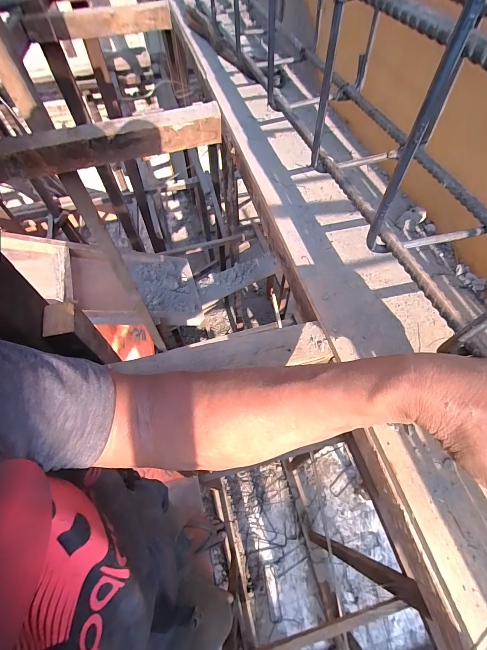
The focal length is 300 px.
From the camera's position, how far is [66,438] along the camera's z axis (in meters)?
0.225

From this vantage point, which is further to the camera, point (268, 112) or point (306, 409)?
point (268, 112)

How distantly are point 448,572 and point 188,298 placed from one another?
4.827 ft

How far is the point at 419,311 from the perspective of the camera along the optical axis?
351 millimetres

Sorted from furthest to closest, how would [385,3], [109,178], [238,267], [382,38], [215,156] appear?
[215,156]
[238,267]
[109,178]
[382,38]
[385,3]

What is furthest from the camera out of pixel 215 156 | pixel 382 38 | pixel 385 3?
pixel 215 156

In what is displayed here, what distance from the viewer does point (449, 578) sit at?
0.235 m

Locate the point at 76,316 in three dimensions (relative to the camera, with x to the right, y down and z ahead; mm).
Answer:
(-177, -9, 322)

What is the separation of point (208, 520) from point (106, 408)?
1129 mm

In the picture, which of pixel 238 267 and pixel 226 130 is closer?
pixel 226 130

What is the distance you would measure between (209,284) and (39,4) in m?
1.185

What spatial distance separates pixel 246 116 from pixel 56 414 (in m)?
0.627

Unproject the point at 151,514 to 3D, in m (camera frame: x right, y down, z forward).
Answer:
(-0.135, 0.277, 0.449)

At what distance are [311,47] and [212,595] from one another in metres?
1.165

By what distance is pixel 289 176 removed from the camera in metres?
0.490

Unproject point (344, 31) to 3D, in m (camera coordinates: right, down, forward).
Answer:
(0.121, -0.351, 0.355)

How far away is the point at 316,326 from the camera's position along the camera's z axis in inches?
14.20

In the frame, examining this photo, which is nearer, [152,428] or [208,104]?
[152,428]

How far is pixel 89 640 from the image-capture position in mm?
262

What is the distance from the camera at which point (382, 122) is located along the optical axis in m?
0.388

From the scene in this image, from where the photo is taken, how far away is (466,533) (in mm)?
248

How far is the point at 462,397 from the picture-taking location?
0.161 meters

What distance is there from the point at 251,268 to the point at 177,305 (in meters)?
0.526
